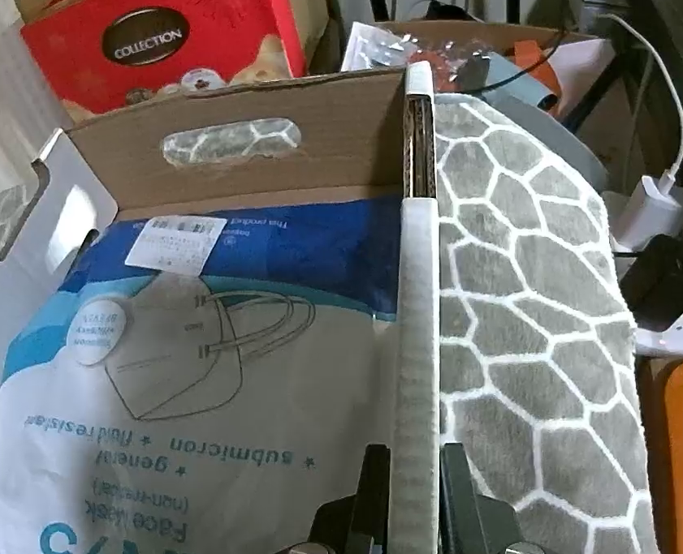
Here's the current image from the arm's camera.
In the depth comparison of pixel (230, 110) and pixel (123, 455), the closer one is pixel (123, 455).
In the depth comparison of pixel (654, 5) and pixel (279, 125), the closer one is pixel (279, 125).
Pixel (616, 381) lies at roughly 6.4 inches from the camera.
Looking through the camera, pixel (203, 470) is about 5.9 inches away.
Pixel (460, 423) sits 6.1 inches from the camera.
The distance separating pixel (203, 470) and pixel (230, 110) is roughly 5.8 inches.
